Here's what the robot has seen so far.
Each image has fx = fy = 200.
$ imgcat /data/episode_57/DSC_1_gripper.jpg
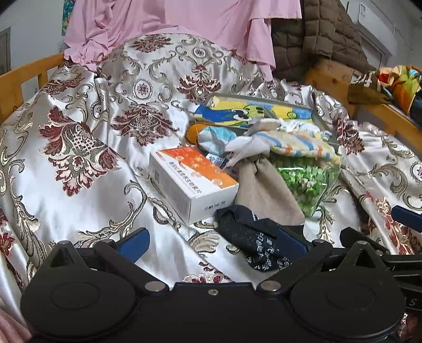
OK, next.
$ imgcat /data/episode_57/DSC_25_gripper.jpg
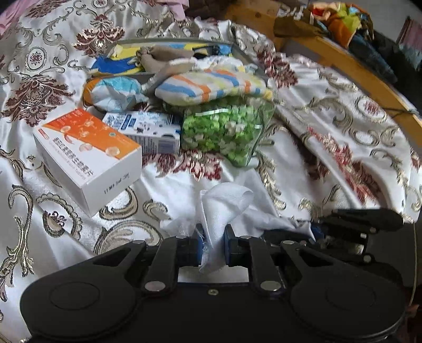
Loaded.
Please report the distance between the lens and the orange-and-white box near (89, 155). Roughly 15.6 cm from the viewpoint.
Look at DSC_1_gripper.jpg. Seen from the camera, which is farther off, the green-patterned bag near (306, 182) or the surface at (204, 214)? The green-patterned bag near (306, 182) is deeper.
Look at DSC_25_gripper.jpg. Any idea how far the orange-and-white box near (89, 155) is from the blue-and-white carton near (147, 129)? It's about 9.6 cm.
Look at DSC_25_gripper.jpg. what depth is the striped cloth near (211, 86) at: Roughly 22.3 cm from the viewpoint.
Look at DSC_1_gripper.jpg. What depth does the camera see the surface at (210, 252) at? Estimated at 20.3 cm.
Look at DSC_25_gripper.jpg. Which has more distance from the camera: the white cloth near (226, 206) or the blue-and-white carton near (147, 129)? I think the blue-and-white carton.
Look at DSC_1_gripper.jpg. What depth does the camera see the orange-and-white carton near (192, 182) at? About 24.9 cm.
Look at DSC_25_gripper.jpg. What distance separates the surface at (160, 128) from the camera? 24.2 cm or so.
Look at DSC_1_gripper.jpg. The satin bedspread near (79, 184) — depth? Approximately 20.9 cm.
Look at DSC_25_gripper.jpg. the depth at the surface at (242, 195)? 14.8 cm or so.
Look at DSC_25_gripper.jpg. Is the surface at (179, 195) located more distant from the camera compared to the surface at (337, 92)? no
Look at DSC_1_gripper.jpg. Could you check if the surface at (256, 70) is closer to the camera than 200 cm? yes
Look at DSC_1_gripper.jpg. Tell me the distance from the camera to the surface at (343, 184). About 36.4 cm from the camera.
